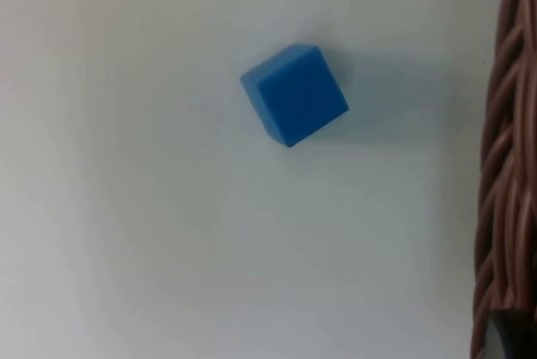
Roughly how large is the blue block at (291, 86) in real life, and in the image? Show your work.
Real span ≈ 3.6 cm
Edges: (273, 56), (317, 130)
Span in pixels = √((317 − 273)² + (130 − 56)²) = 86 px
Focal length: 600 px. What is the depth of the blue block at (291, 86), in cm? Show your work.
Depth = focal length × real span ÷ span in pixels = 600 × 3.6 ÷ 86 = 25.1 cm
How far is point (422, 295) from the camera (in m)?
0.308
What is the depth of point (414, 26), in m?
0.276
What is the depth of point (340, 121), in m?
0.274
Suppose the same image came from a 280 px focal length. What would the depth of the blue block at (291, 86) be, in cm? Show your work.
Depth = focal length × real span ÷ span in pixels = 280 × 3.6 ÷ 86 = 11.7 cm
